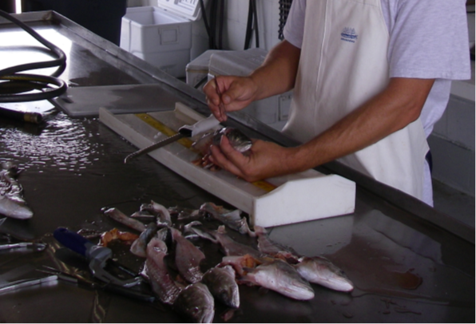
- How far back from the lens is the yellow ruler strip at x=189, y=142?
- 1.731 meters
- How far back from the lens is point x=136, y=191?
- 1.585 meters
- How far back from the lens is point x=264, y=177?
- 1.564 meters
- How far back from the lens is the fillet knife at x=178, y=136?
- 1.731 meters
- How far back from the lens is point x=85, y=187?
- 1.587 meters
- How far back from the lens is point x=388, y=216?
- 1.500 meters
